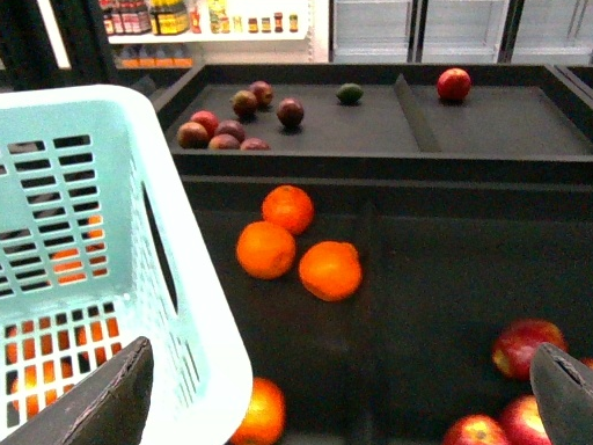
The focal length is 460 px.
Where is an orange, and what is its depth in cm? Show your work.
Position in the image: (286, 249)
Edges: (259, 279), (273, 222)
Span in the image = √((273 − 259)² + (279 − 222)²) = 59 px
True span ≈ 9.2 cm
Depth = focal length × true span ÷ span in the image = 460 × 9.2 ÷ 59 = 71.7 cm
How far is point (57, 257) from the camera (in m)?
0.39
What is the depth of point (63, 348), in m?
0.39
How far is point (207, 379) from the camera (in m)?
0.20
